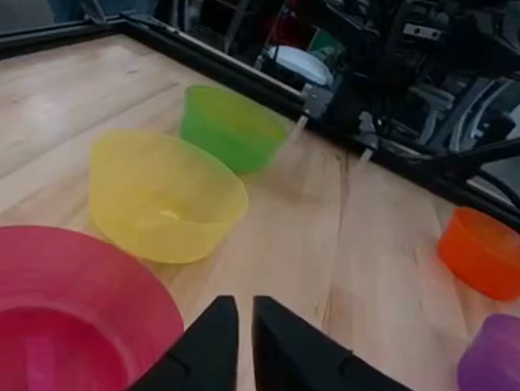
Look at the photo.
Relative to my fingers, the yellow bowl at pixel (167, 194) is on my left.
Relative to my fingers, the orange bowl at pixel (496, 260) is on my right.
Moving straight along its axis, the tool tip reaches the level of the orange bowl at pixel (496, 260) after 328 millimetres.
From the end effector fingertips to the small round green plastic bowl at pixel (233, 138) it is 374 millimetres.
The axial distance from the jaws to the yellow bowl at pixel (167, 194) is 280 millimetres.
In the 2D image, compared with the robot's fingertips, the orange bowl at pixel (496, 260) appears higher.
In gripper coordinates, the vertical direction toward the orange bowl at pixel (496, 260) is down.
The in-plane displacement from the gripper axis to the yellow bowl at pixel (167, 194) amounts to 47 millimetres to the left and 40 millimetres down.
